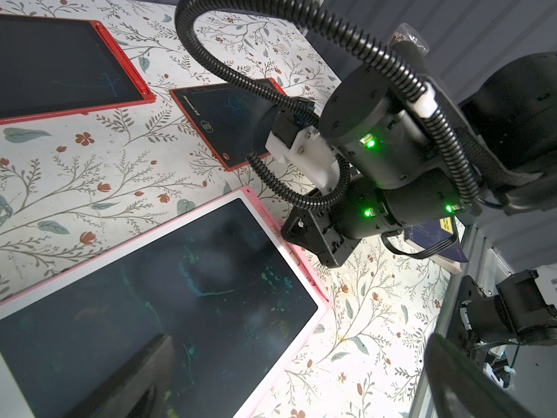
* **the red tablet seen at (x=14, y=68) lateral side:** Left.
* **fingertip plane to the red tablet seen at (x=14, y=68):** 24 centimeters.
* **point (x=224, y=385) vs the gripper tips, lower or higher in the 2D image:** Lower.
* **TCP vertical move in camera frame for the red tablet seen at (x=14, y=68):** Up.
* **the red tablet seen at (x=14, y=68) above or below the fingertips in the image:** Above.
